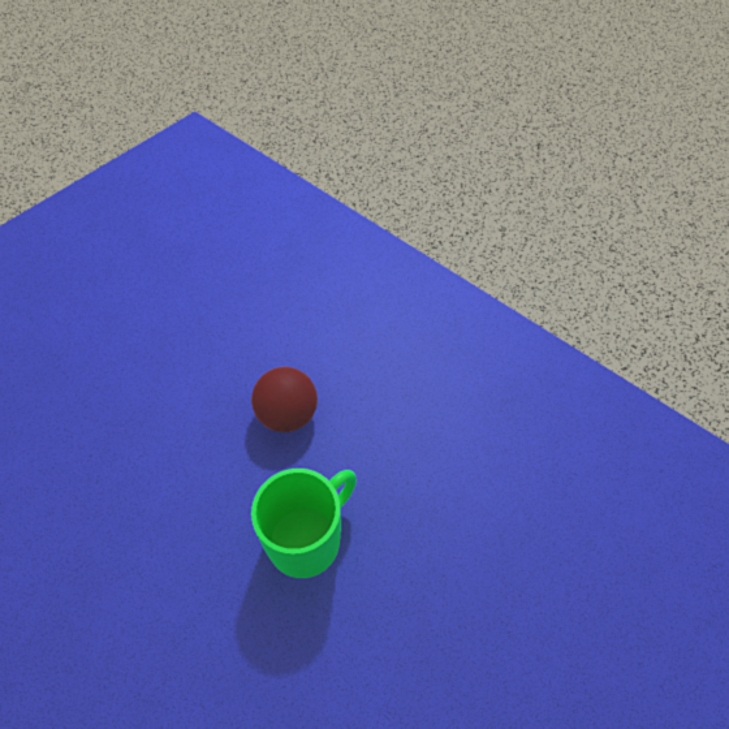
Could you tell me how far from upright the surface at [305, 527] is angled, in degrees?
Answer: 90
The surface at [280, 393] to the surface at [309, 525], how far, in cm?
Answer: 13
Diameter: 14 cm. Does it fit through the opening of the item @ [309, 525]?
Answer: no
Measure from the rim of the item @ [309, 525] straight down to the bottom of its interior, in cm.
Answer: 8
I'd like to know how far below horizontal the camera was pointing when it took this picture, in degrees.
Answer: 57
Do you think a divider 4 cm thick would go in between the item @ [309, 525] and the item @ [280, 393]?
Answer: yes
